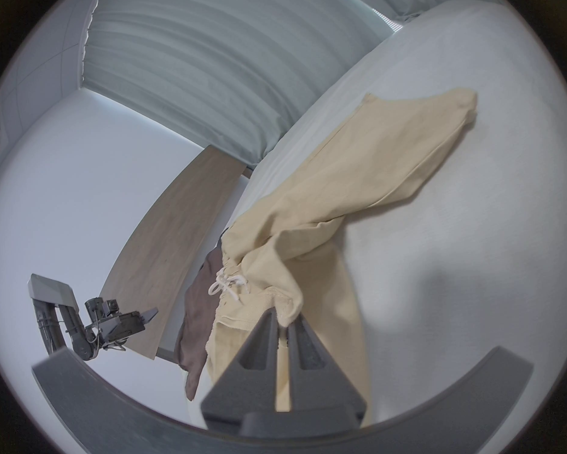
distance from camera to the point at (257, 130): 1.072 metres
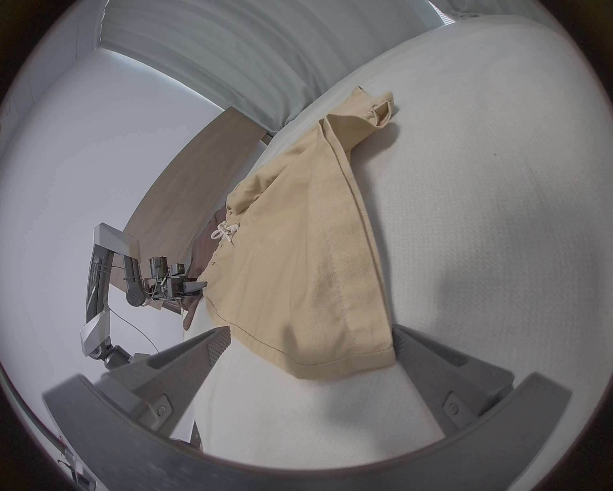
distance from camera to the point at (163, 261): 0.383 metres
